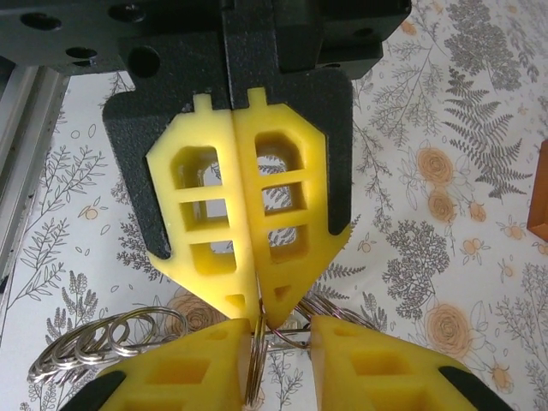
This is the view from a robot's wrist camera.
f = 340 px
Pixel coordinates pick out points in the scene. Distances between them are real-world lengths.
distance from the point at 199,263 to the point at 495,76 - 0.441 meters
distance from camera to the point at 226,151 - 0.075 meters
lens-to-point at 485,105 distance - 0.365 meters
the point at 92,117 camera depth - 0.247 meters
real distance the point at 485,105 to the point at 323,167 - 0.374 meters
